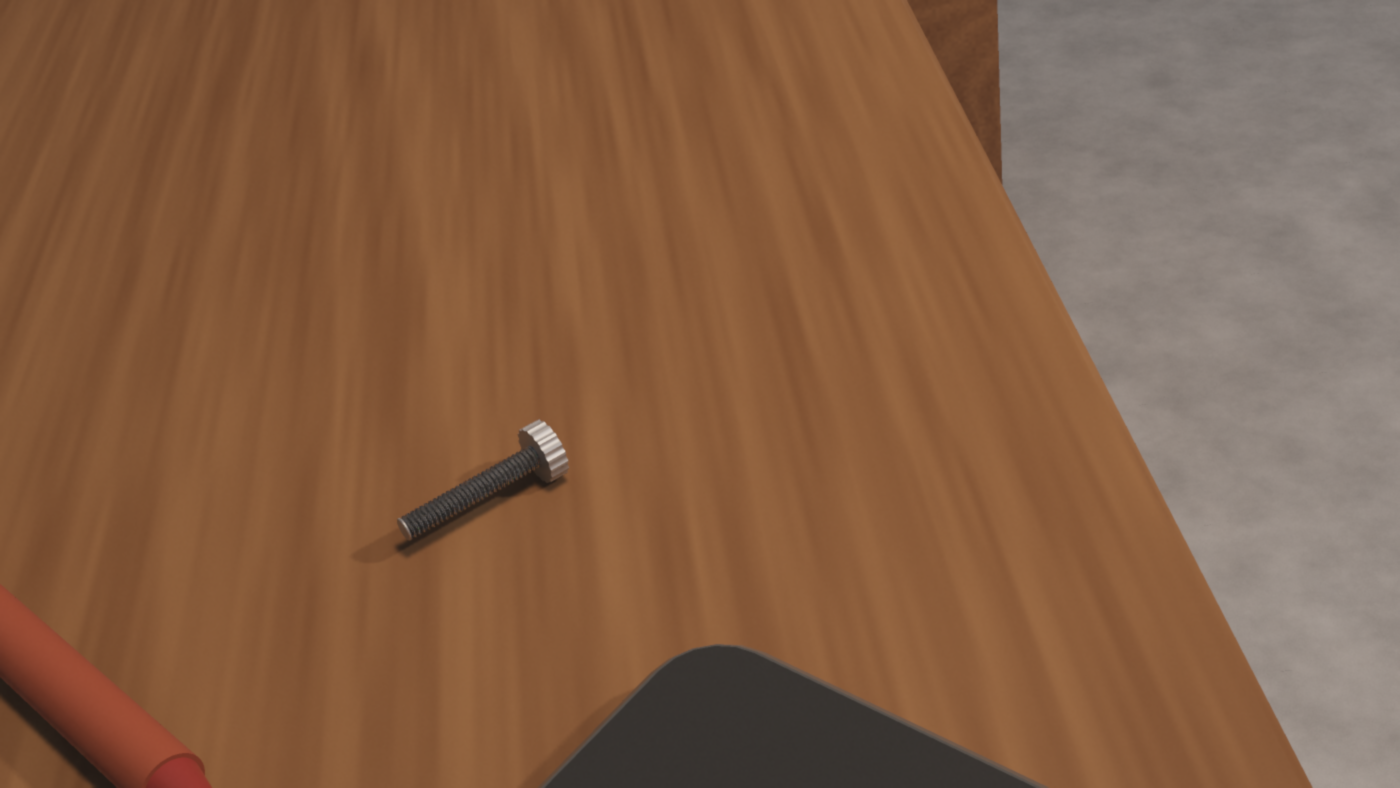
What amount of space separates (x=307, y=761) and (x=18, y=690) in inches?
1.76

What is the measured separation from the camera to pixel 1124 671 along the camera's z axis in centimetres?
22.2

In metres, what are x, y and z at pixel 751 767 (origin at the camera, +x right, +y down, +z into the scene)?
(0.006, 0.046, 0.207)

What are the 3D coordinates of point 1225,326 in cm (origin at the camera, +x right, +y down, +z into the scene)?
(45.4, -5.8, 146.6)

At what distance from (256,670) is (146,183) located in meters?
0.16

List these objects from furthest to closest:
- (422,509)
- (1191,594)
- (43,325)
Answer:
(43,325)
(422,509)
(1191,594)

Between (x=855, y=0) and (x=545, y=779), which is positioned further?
(x=855, y=0)

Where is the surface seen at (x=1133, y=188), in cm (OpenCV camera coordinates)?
(42.3, -20.1, 165.6)

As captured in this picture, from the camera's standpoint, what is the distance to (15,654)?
0.24 metres

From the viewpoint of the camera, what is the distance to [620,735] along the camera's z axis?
0.702ft

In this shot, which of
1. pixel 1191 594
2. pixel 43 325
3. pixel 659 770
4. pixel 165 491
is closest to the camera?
pixel 659 770

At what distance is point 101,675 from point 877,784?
11.0 centimetres

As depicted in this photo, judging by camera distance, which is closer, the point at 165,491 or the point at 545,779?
the point at 545,779

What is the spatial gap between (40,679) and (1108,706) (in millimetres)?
145

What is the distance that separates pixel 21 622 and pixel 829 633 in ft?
0.38

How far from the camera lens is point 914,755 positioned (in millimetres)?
205

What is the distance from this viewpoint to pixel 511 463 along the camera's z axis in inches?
10.34

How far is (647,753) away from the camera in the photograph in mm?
211

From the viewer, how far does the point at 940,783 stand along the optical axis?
20.2cm

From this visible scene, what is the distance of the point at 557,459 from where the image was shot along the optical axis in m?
0.26

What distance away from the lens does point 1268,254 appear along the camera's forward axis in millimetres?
1541

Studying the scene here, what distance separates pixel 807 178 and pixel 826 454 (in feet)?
0.28
